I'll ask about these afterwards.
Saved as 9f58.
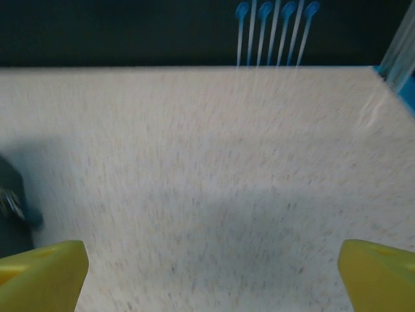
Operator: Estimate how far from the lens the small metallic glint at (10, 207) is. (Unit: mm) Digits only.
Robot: 240
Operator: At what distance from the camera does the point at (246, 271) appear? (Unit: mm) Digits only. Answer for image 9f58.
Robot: 222
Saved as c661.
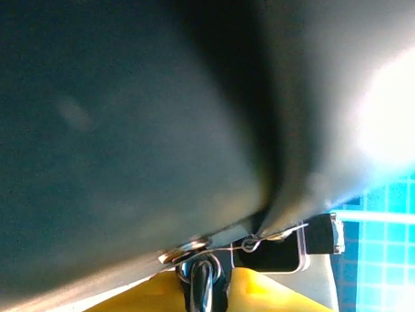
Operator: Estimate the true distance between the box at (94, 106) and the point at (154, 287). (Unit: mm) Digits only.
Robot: 49
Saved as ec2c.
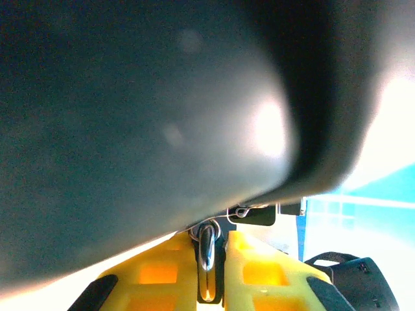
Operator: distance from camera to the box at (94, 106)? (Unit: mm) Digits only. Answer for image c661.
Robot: 46
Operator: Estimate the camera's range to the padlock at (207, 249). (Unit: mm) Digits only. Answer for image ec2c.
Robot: 72
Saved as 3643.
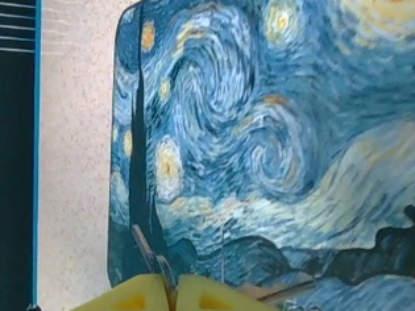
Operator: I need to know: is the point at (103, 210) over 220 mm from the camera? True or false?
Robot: true
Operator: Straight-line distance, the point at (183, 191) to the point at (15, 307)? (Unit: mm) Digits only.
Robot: 689
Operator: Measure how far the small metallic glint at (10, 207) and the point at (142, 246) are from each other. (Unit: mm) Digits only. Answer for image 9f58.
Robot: 132
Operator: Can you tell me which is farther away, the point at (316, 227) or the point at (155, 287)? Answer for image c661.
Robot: point at (316, 227)
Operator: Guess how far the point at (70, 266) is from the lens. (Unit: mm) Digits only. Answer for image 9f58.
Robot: 85
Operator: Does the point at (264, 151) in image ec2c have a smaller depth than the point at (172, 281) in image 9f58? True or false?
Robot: true
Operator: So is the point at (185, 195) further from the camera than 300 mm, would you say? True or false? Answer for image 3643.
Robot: false
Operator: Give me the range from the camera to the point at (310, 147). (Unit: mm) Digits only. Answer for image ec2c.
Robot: 64
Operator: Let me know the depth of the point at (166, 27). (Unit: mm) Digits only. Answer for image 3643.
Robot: 188
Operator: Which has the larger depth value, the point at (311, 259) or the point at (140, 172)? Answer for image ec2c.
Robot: point at (311, 259)
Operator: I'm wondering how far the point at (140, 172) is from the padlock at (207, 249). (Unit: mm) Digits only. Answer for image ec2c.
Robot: 33
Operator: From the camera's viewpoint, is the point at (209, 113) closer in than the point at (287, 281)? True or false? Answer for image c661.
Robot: true
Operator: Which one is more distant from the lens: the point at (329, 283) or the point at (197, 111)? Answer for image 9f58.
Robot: point at (197, 111)
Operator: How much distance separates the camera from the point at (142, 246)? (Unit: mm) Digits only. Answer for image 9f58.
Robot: 238
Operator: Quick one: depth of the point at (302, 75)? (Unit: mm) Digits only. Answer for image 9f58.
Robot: 431
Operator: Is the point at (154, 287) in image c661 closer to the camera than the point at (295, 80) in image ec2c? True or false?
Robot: false
